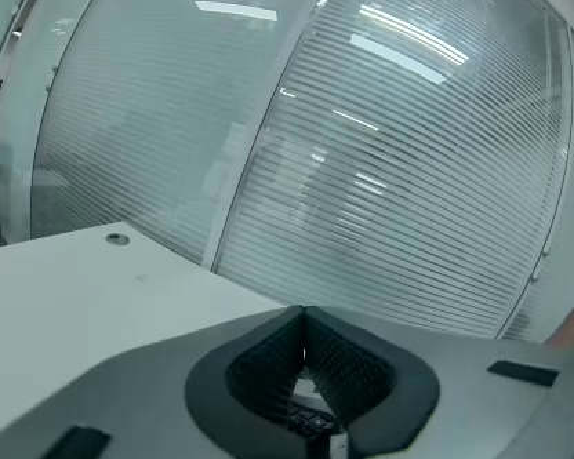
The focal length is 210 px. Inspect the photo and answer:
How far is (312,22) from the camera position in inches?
15.53

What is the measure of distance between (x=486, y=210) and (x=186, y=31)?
102.8cm

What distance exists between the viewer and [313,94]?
1.463 feet

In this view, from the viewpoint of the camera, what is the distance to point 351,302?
0.555 metres

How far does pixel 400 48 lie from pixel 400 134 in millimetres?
247

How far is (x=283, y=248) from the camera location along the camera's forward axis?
0.545 m

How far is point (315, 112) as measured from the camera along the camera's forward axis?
456mm

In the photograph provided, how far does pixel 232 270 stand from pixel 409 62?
2.454 ft

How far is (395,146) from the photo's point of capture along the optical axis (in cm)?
45.1

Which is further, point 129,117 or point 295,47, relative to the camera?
point 129,117

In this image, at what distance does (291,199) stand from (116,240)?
502mm

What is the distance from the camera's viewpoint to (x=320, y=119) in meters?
0.459

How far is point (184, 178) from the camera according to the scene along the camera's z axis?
0.531 m

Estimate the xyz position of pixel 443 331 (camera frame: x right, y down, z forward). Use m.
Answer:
(0.498, 0.344, 0.545)

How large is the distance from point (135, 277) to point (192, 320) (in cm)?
17.3

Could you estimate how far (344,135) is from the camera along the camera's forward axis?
46.2cm

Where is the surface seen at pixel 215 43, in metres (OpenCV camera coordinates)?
(-0.206, -0.506, 0.433)

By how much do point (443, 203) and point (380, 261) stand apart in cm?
23.3

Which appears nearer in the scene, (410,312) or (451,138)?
(451,138)

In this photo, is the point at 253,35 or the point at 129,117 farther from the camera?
the point at 129,117

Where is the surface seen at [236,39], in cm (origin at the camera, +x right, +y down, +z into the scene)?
(-14.5, -50.9, 42.5)
